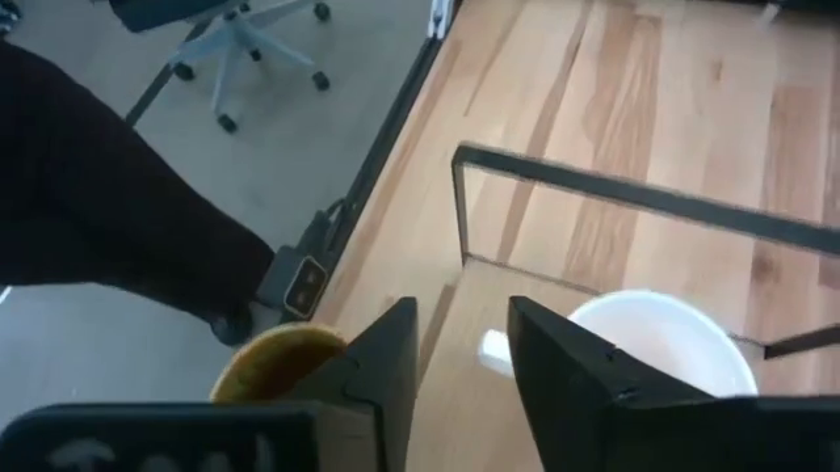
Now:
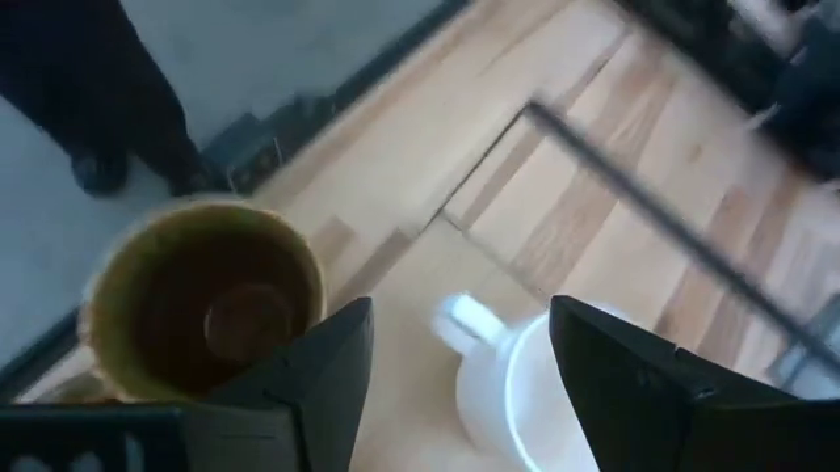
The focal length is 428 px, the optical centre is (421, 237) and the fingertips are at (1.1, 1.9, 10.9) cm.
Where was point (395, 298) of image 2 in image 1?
[456, 348]
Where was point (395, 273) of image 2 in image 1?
[450, 323]
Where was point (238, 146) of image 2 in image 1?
[285, 275]
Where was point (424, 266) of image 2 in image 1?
[473, 309]
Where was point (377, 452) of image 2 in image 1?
out of view
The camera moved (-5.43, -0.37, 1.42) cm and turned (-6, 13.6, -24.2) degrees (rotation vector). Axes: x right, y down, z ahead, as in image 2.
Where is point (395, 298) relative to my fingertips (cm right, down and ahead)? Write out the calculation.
Match in image 1: (456, 348)
Lens distortion: small
Corrected for the turn = (456, 348) rotated by (6, -13.6, 24.2) degrees = (318, 287)
Shift in x = 318 - 395 = -77 px
Pixels from centre = 318 - 421 = -103 px
Depth = (focal length * move right - pixels from centre * move ahead) / shift = (428 * (-5.43) - (-103) * 1.42) / (-77) = (-2324.04 - (-146.26)) / (-77) = -2177.78 / (-77) = 28.3 cm
Right of the camera = (x - centre x) * depth / focal length = (395 - 421) * 28.3 / 428 = -1.7 cm
Down from the camera = (y - centre y) * depth / focal length = (298 - 237) * 28.3 / 428 = 4.0 cm
From the fingertips = (right, down, depth) - fingertips = (-1.7, 4.0, 28.3) - (1.1, 1.9, 10.9) = (-2.8, 2.1, 17.4) cm
Would closing now pinch that exact spot? no
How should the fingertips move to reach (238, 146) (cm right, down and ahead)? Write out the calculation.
Match in image 1: (285, 275)
Lens distortion: small
Corrected for the turn = (285, 275) rotated by (6, -13.6, 24.2) degrees = (169, 144)
Shift in x = 169 - 238 = -69 px
Pixels from centre = 169 - 421 = -252 px
Depth = (focal length * move right - pixels from centre * move ahead) / shift = (428 * (-5.43) - (-252) * 1.42) / (-69) = (-2324.04 - (-357.84)) / (-69) = -1966.2 / (-69) = 28.5 cm
Right of the camera ≈ -12.3 cm
Down from the camera ≈ -6.1 cm
From the fingertips = (right, down, depth) - fingertips = (-12.3, -6.1, 28.5) - (1.1, 1.9, 10.9) = (-13.4, -8.0, 17.6) cm
Would closing now pinch that exact spot? no
